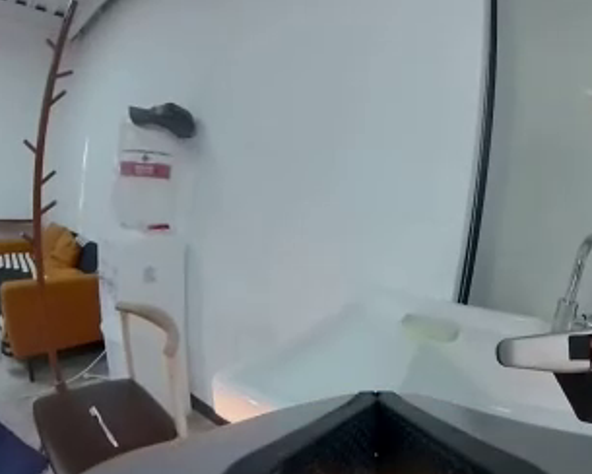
Question: Pixel column 189, row 156 or pixel column 548, row 177: which one is farther away from the camera?
Answer: Pixel column 189, row 156

Question: Please estimate how far pixel column 581, row 92 lies from pixel column 536, row 156. [millimetres]
Answer: 251 millimeters

Question: Need depth of pixel column 263, row 408 from the camera. [millimetres]
Answer: 327 millimeters

Question: If I drew a straight line from pixel column 420, row 267 to pixel column 263, row 408, how long would it be in millimetres?
Answer: 533 millimeters

Question: Is pixel column 280, row 274 farther from the camera than pixel column 536, row 156, or is it the other way around?
Answer: Pixel column 280, row 274

Question: I need to know: is pixel column 420, row 267 over 1200 millimeters from the camera?
Answer: Nope

Question: Range to pixel column 581, row 92 in millimetres?
Answer: 538 millimeters

